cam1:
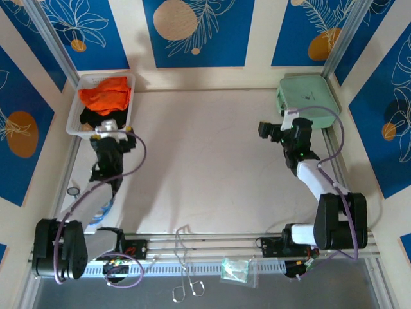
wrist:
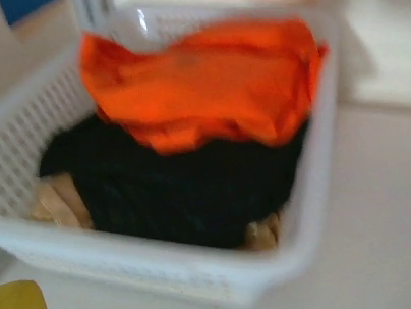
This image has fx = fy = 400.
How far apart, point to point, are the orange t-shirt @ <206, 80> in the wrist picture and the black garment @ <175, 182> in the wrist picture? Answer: 86 mm
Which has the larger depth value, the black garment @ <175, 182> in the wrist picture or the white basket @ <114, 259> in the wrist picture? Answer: the black garment
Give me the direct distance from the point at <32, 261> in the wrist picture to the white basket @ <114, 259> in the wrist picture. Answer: 140 mm
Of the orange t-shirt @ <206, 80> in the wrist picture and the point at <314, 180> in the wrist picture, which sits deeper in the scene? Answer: the orange t-shirt @ <206, 80> in the wrist picture
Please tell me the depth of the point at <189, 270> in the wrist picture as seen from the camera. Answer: 201 mm
